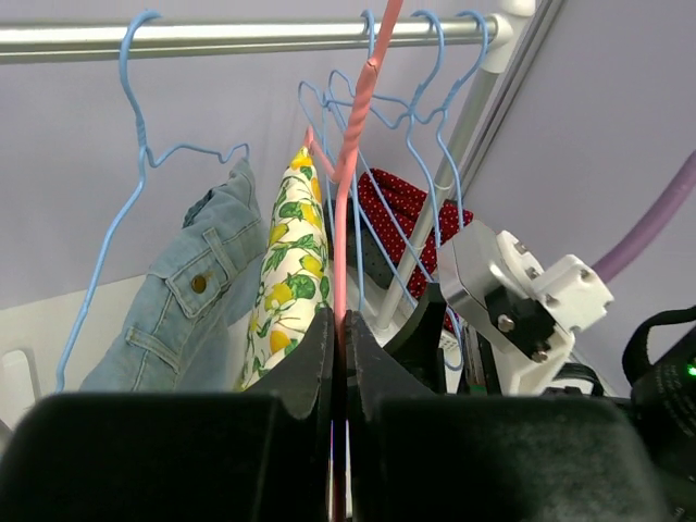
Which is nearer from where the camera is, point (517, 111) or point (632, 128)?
point (632, 128)

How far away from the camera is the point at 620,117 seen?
2.311 feet

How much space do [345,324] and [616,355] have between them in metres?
0.889

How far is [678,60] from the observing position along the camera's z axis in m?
0.621

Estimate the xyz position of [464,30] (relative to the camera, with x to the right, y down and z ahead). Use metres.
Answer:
(0.090, -0.183, 0.328)

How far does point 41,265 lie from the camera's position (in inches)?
24.94

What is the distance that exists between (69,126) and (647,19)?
2.720 ft

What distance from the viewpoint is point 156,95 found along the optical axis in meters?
0.533

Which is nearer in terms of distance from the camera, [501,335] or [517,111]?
[501,335]

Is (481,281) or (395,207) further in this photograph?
(395,207)

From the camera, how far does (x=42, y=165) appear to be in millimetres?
527

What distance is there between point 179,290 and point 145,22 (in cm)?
20.5

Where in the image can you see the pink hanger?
(344,172)

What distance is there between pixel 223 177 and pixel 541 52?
627mm

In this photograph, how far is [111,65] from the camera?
483mm

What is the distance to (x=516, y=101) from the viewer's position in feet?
2.828

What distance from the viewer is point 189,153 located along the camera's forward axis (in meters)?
0.619

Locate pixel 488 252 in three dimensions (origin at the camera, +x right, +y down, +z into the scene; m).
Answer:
(0.054, -0.005, 0.164)
